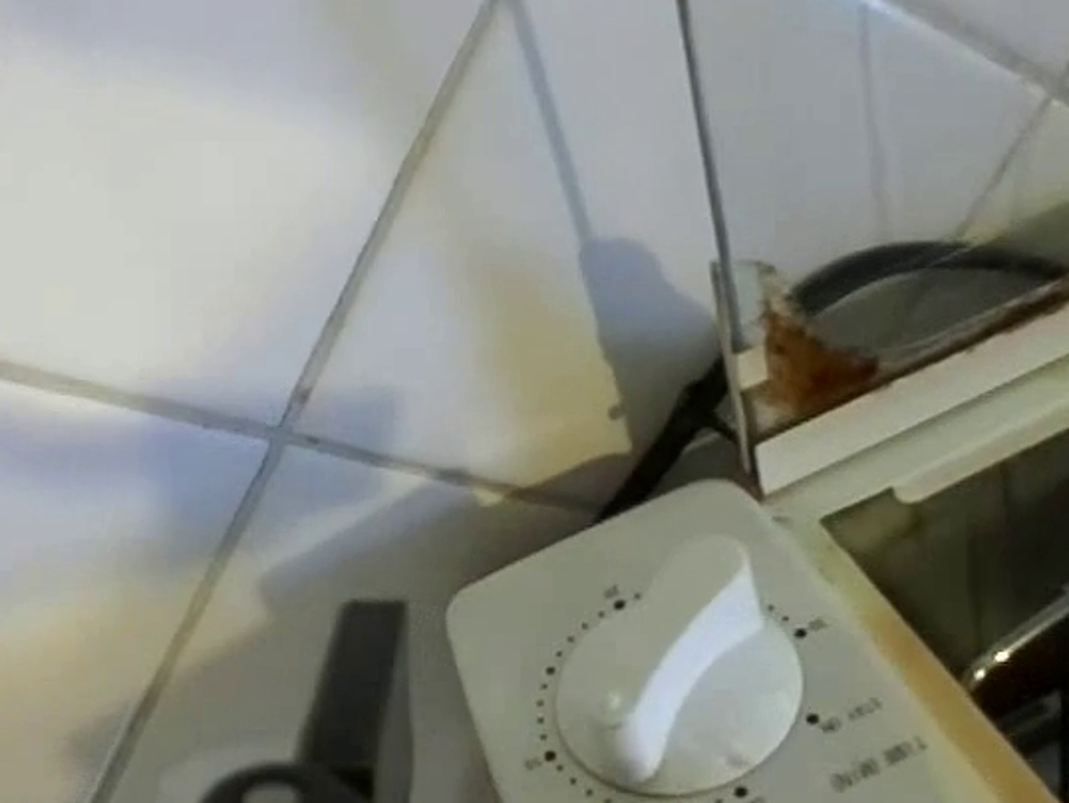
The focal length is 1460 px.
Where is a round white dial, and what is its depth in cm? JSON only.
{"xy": [684, 674], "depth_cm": 23.0}
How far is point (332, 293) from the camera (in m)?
0.244
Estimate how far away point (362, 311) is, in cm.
24.8
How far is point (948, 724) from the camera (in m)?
0.218
